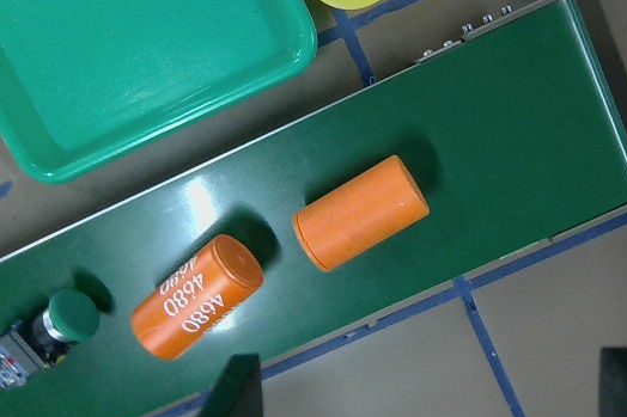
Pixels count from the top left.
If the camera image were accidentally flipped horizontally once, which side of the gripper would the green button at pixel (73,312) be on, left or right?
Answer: right
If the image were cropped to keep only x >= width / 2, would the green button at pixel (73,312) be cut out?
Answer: yes
